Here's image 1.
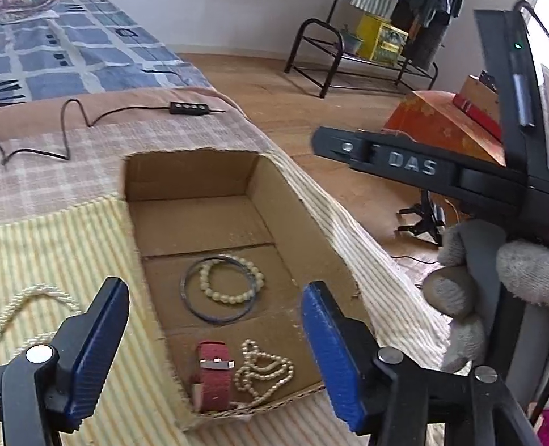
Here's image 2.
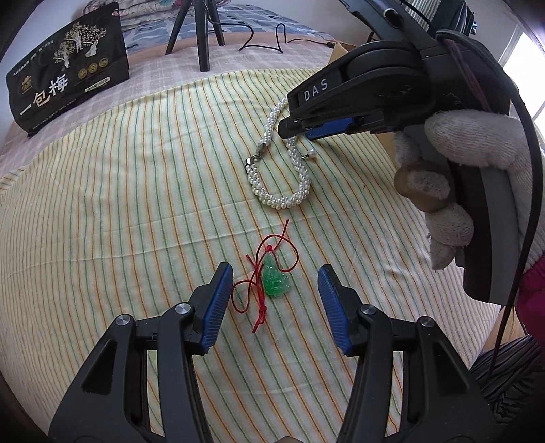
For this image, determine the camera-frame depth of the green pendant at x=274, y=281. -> The green pendant at x=274, y=281 sits about 13.0 cm away.
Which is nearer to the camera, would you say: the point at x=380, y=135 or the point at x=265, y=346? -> Should be the point at x=265, y=346.
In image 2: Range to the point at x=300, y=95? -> 10.7 cm from the camera.
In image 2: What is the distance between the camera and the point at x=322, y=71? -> The depth is 8.3 cm.
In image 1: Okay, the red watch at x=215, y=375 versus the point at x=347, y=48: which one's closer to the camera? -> It's the red watch at x=215, y=375.
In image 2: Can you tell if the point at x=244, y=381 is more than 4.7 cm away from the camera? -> Yes
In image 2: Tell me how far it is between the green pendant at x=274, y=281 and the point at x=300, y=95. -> Roughly 11.5 cm.
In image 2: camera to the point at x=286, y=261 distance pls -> Approximately 14.1 cm.
